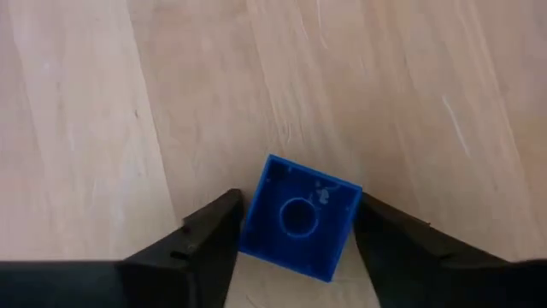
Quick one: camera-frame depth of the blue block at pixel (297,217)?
Roughly 9.5cm.
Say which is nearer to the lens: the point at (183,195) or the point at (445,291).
The point at (445,291) sits closer.
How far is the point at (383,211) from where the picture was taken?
8.5cm, roughly.
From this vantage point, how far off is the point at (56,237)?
Somewhere near 10.1cm.
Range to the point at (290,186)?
About 9.4cm.
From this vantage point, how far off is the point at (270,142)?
I'd say 10.4cm.
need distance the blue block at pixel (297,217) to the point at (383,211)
Close to 2.8cm.
